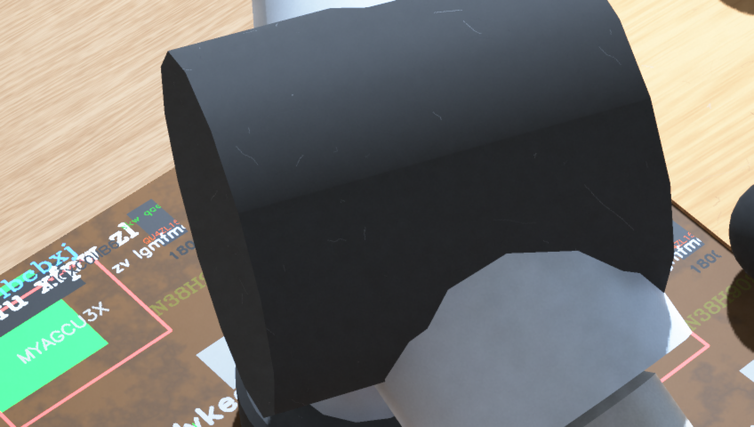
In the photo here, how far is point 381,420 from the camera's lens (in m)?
1.07

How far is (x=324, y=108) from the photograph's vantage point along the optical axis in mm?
534

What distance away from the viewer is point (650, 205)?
54.8cm

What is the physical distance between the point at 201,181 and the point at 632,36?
0.75m

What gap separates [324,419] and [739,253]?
0.737ft

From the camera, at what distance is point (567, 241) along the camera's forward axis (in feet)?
1.79

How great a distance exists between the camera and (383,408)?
41.97 inches

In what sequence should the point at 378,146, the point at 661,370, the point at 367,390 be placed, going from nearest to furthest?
the point at 378,146 → the point at 367,390 → the point at 661,370

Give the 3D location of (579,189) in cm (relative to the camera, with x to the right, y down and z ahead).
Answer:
(4.7, -0.5, 54.1)

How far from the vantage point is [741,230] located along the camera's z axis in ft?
3.71

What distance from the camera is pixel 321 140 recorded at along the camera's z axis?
1.742ft

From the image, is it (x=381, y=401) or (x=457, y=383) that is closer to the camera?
(x=457, y=383)

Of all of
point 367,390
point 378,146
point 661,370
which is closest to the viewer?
point 378,146

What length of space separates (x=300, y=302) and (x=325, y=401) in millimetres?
541

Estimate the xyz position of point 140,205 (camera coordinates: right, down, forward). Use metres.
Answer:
(-0.124, -0.004, 1.220)

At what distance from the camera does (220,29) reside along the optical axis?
92.60 inches

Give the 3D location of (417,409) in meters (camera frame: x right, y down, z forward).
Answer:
(0.010, 0.047, 0.556)

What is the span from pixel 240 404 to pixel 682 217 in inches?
10.33

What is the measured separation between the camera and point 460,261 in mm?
538

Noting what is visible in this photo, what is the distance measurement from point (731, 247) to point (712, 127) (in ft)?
0.36

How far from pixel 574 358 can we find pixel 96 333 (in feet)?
2.13

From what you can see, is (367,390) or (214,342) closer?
(367,390)

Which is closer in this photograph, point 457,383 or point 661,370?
point 457,383
